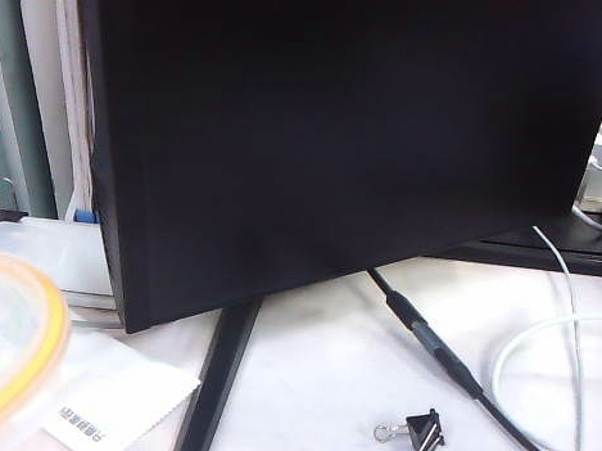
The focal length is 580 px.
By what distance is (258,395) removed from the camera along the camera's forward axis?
0.34 metres

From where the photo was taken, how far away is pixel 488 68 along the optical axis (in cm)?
35.0

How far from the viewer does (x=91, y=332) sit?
0.36 m

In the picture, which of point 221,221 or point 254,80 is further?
point 221,221

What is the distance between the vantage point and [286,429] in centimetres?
31.3

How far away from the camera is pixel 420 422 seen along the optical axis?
0.973 feet

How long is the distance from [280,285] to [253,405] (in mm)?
70

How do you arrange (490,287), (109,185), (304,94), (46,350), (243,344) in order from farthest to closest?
(490,287)
(243,344)
(304,94)
(109,185)
(46,350)

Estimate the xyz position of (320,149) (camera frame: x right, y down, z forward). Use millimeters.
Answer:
(10, -40, 313)

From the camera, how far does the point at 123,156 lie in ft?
0.85

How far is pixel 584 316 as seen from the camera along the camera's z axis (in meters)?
0.43

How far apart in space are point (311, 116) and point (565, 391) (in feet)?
0.77

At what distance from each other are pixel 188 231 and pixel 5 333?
0.10 meters

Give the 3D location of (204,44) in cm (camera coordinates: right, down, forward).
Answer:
(-4.1, -7.7, 25.4)

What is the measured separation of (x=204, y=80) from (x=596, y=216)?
0.49 metres

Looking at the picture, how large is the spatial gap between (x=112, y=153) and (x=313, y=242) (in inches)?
5.15

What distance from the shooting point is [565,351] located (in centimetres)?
39.7

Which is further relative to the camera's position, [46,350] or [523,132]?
[523,132]

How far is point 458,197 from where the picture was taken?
0.39 metres

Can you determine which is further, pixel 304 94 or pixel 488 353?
pixel 488 353

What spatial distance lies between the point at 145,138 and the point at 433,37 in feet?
0.54

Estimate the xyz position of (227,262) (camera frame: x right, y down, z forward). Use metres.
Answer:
(-0.040, 0.020, 0.316)

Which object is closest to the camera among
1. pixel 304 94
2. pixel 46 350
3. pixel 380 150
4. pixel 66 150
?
pixel 46 350
